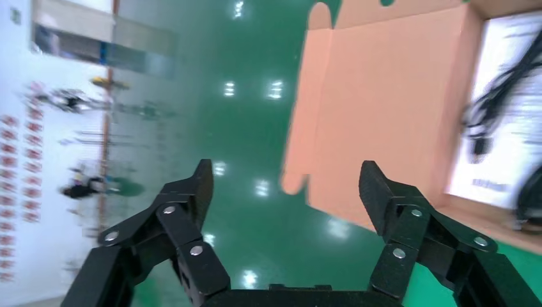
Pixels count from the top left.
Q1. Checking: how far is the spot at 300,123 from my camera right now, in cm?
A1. Somewhere near 43.4 centimeters.

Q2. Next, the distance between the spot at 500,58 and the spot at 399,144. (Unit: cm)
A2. Roughly 11.6 centimeters in a straight line.

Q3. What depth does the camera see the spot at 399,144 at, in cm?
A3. Depth: 30.9 centimeters.

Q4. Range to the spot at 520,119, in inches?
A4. The camera is 9.2 inches from the spot at 520,119.

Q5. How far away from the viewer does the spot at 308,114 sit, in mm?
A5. Roughly 425 millimeters.

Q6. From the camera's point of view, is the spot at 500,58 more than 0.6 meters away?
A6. no

